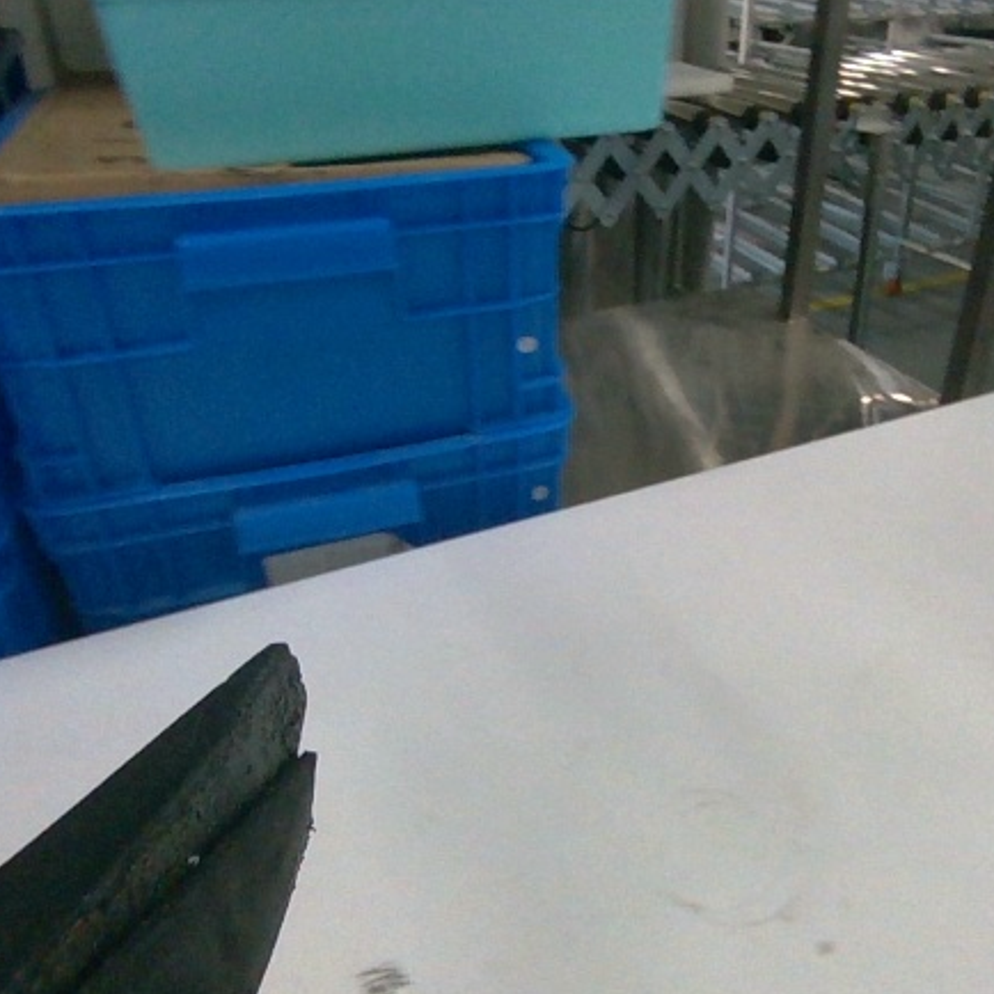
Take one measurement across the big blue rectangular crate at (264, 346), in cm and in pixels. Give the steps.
Actual size ≈ 15.5 cm
Opposite edges: (248, 191), (277, 465)
Apparent size = √((277 − 248)² + (465 − 191)²) = 276 px
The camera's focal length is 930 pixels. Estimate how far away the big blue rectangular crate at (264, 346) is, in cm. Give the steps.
Depth = focal length × actual size ÷ apparent size = 930 × 15.5 ÷ 276 = 52.2 cm
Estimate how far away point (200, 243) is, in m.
0.459
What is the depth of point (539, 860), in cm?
37.9
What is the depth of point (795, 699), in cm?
46.0
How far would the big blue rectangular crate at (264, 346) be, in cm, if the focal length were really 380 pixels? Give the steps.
Depth = focal length × actual size ÷ apparent size = 380 × 15.5 ÷ 276 = 21.3 cm
